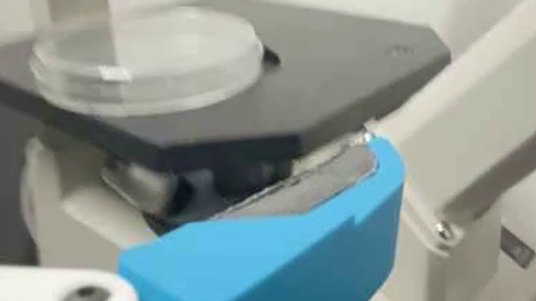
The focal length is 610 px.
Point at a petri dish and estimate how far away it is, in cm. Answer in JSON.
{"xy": [167, 79], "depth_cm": 21.9}
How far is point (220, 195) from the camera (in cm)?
28.1
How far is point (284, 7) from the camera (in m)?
0.369
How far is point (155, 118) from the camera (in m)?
0.217
